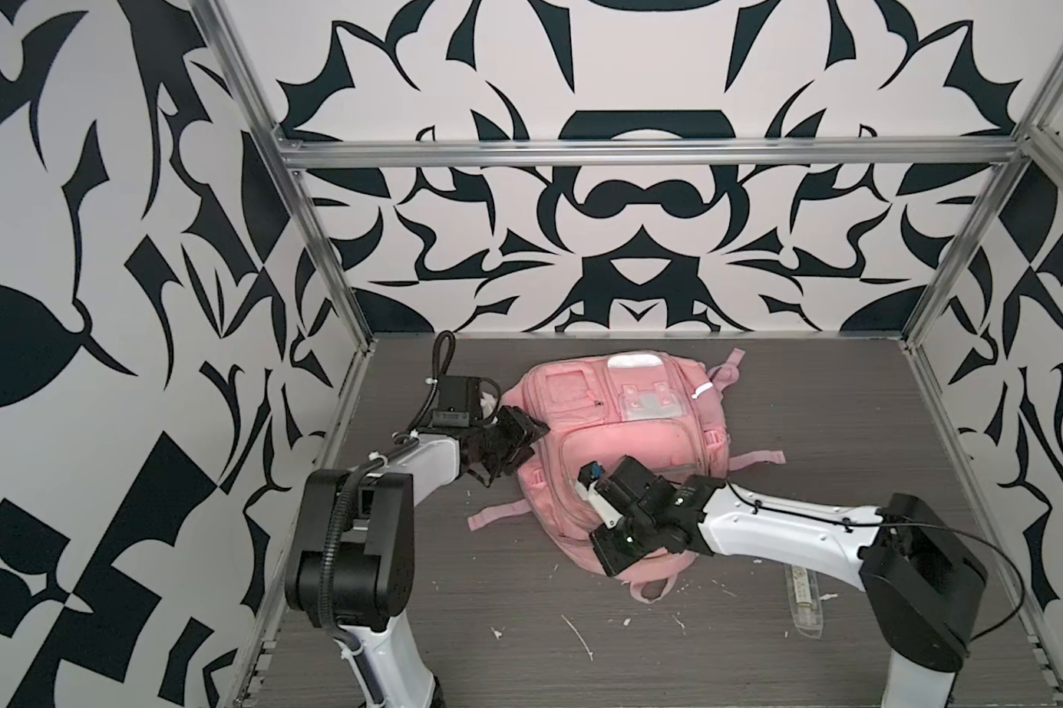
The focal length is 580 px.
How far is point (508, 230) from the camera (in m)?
1.10
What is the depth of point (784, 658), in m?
0.84
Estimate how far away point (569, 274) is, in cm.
116.6
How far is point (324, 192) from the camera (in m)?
1.02
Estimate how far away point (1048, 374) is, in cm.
90.0
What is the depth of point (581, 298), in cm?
122.9
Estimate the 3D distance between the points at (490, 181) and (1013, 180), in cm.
89.2
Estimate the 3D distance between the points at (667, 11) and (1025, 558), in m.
1.02
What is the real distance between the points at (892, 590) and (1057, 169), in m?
0.75
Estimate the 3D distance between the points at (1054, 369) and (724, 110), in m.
0.65
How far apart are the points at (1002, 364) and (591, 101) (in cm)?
83.0
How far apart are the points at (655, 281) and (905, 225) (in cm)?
47.9
